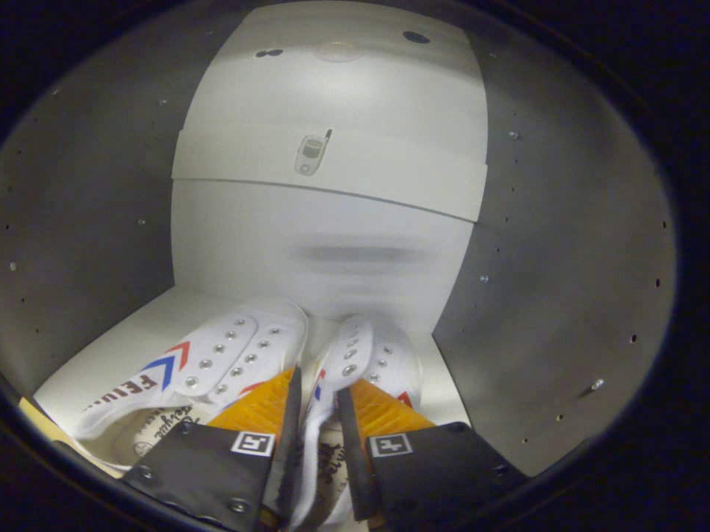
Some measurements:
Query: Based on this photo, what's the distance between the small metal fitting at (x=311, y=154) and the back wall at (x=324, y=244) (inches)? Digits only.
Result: 4.1
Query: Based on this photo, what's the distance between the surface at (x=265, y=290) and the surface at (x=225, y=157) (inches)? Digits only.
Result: 7.0
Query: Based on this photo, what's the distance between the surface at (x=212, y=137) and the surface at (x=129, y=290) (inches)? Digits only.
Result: 8.5
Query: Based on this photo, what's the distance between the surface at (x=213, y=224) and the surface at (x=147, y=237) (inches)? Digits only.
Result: 3.3
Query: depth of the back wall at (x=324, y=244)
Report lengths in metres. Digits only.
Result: 0.241
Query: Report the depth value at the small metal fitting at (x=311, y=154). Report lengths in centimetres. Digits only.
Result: 20.9
